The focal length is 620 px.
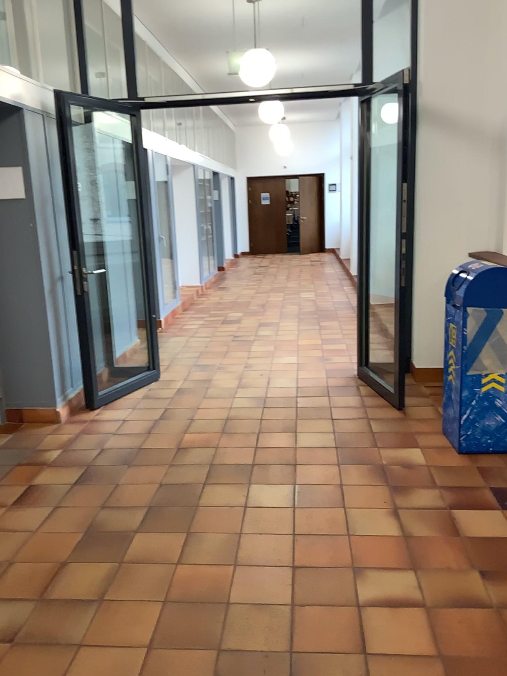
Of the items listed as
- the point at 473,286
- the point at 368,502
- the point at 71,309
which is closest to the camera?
the point at 368,502

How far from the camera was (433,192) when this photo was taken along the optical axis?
494 centimetres

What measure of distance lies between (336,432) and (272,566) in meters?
1.55

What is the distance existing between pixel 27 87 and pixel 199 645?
3482mm

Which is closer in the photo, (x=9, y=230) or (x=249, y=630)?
(x=249, y=630)

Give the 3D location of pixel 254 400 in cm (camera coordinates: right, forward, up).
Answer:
(1, 472, -47)

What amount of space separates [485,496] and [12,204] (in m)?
3.40

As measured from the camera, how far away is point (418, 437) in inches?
154

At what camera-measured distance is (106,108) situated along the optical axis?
465 cm

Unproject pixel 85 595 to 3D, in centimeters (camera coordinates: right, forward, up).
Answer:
(-66, 244, -101)

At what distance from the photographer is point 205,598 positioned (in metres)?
2.41

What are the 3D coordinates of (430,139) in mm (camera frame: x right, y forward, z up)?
(1387, 4883, 1555)

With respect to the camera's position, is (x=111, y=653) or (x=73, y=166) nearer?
(x=111, y=653)

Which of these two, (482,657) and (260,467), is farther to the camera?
(260,467)

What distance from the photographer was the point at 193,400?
15.7ft

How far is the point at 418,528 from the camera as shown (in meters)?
2.86

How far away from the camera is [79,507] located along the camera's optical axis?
315cm

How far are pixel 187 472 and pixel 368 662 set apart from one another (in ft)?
5.48

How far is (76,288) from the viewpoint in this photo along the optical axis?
180 inches

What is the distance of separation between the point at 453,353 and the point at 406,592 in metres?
1.58

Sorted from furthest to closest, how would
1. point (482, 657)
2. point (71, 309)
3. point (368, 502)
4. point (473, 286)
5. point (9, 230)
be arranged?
point (71, 309) > point (9, 230) > point (473, 286) > point (368, 502) > point (482, 657)

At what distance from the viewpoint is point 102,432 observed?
13.7ft

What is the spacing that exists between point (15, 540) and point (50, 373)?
173 centimetres
